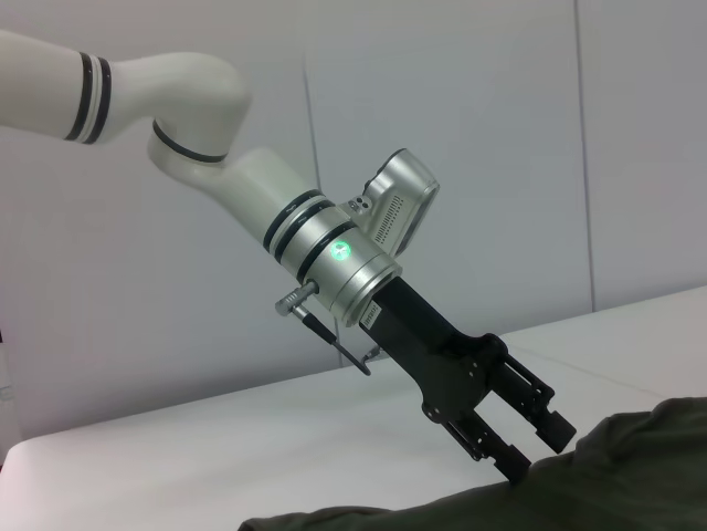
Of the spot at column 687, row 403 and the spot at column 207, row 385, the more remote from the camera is the spot at column 207, row 385.
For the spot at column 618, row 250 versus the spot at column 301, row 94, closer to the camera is the spot at column 301, row 94.
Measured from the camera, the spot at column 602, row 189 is one hundred two centimetres away.
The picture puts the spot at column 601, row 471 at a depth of forty-seven centimetres.
